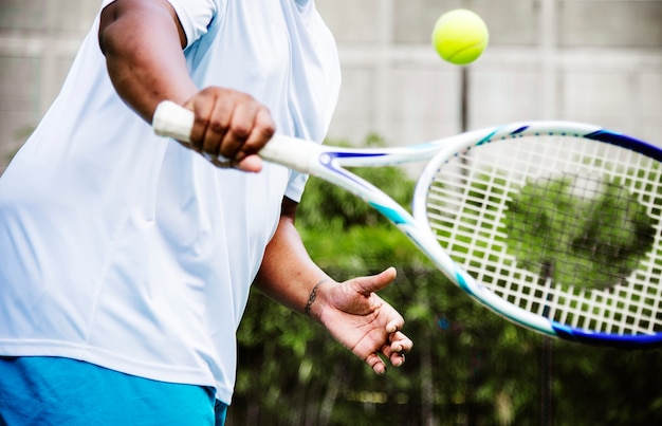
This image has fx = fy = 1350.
Query: In this image, is the tennis ball at <460, 36> narrower than 0.1 m? (yes/no)
Result: yes
